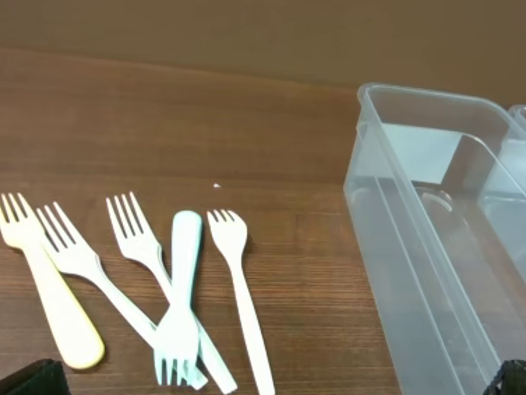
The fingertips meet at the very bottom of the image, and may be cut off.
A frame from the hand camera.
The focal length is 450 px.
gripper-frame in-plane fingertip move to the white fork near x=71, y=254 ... 145 mm to the left and 83 mm down.
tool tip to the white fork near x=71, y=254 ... 257 mm.
